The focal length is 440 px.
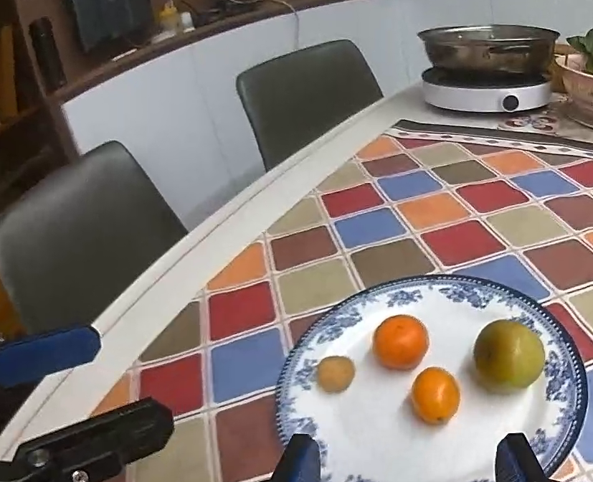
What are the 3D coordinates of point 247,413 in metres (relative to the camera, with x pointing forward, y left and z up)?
(0.314, 0.041, -0.126)

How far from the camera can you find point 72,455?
10.3 cm

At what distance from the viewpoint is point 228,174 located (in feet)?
4.165

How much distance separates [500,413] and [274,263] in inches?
11.25

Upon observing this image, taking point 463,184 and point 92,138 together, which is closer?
point 463,184

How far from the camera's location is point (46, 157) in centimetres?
105.2

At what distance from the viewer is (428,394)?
0.251 meters

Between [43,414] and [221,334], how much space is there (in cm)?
21.8

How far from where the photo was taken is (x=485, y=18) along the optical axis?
1.610 m

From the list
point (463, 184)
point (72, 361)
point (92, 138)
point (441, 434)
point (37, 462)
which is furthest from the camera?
point (92, 138)

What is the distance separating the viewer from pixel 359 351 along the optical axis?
328mm

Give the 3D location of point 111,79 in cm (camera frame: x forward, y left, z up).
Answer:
(93.9, 45.2, 39.1)

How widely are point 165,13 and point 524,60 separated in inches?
47.34

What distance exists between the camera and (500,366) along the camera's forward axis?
0.243 m

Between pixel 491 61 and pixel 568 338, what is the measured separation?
54.5cm

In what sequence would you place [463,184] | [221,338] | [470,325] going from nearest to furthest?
[470,325]
[221,338]
[463,184]

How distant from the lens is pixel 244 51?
1.221 meters

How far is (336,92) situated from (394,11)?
1057 mm

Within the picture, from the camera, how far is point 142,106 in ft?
3.342

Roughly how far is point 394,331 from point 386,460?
0.295ft

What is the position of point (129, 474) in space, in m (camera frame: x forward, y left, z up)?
(0.295, 0.141, -0.169)

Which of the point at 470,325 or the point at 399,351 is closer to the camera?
the point at 399,351
